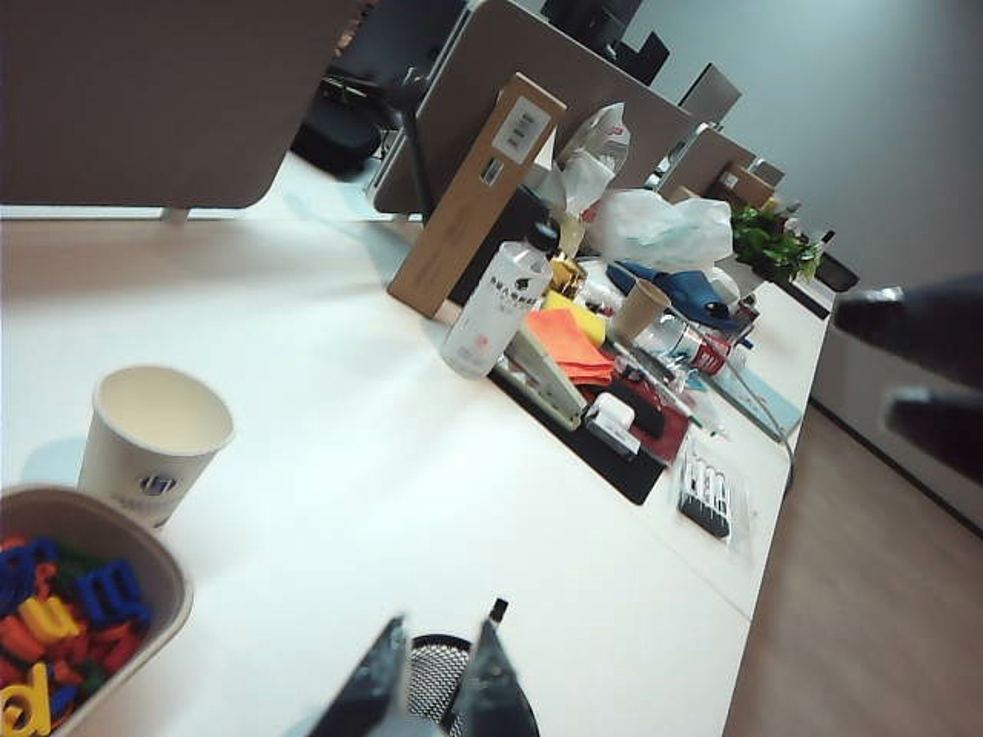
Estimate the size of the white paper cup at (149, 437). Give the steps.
Actual size ≈ 8.3 cm
Opposite edges: (115, 503), (184, 373)
Apparent size = √((184 - 115)² + (503 - 373)²) = 147 px
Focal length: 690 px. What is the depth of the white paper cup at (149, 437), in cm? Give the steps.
Distance from the camera = focal length · actual size / apparent size = 690 · 8.3 / 147 = 39.0 cm
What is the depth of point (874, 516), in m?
3.804
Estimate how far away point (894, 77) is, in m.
3.818
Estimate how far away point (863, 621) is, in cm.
273.2
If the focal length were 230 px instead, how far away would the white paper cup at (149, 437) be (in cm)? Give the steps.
Distance from the camera = focal length · actual size / apparent size = 230 · 8.3 / 147 = 13.0 cm
